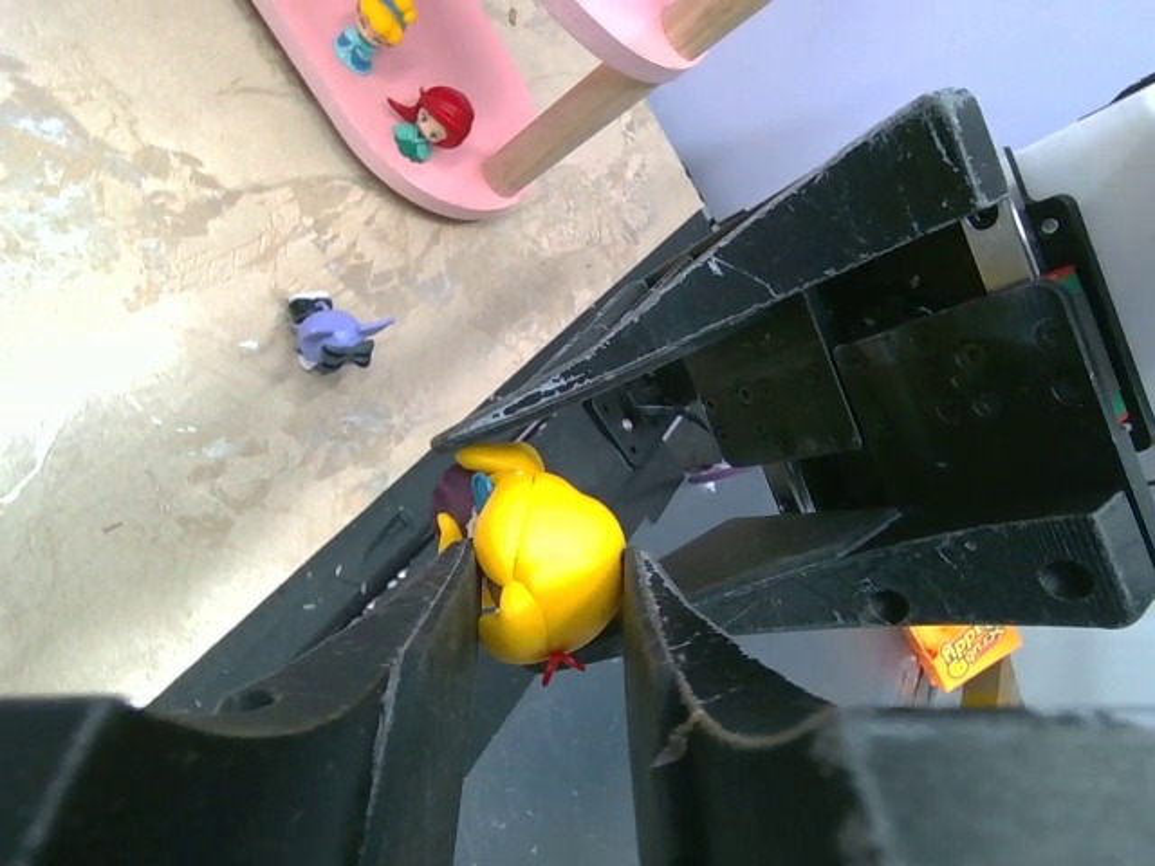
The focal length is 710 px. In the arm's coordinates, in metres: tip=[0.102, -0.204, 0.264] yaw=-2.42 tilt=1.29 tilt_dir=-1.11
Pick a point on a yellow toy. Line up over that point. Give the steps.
Yellow toy: at (547, 542)
Going straight down, the gripper lands at: (550, 554)
Offset right in the image ~ -0.008 m
Offset up in the image ~ 0.000 m
Image right, in the arm's axes = (cos(yaw), sin(yaw)) = (cos(-2.42), sin(-2.42)) = (-0.751, -0.661)
Image up, in the arm's axes = (-sin(yaw), cos(yaw)) = (0.661, -0.751)
Move = offset right * image right + offset up * image up = -0.008 * (-0.751, -0.661) + 0.000 * (0.661, -0.751) = (0.006, 0.005) m
New position = tip + move = (0.102, -0.204) + (0.006, 0.005) = (0.108, -0.199) m
Length of the move = sqrt(0.006**2 + 0.005**2) = 0.008 m
Lined up already (within 0.02 m)? 0.008 < 0.02, so yes
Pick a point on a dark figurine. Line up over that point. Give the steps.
Dark figurine: at (334, 341)
Going straight down, the gripper lands at: (550, 554)
Offset right in the image ~ 0.032 m (measured in the arm's xy plane; from this camera angle, the point appears left of the landing spot)
Offset up in the image ~ 0.149 m
Image right, in the arm's axes = (cos(yaw), sin(yaw)) = (cos(-2.42), sin(-2.42)) = (-0.751, -0.661)
Image up, in the arm's axes = (-sin(yaw), cos(yaw)) = (0.661, -0.751)
Move = offset right * image right + offset up * image up = 0.032 * (-0.751, -0.661) + 0.149 * (0.661, -0.751) = (0.074, -0.133) m
New position = tip + move = (0.102, -0.204) + (0.074, -0.133) = (0.176, -0.337) m
Length of the move = sqrt(0.074**2 + (-0.133)**2) = 0.152 m
Lined up already (within 0.02 m)? 0.152 >= 0.02, so no
